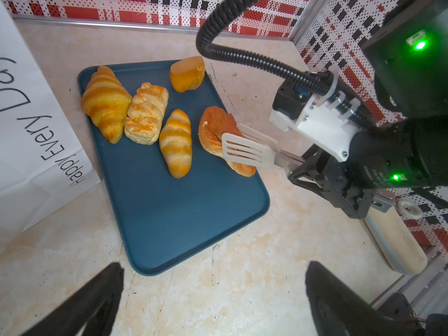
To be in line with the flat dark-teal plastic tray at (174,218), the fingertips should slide 65 mm to the left.
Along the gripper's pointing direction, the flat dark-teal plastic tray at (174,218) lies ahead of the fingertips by 188 mm.
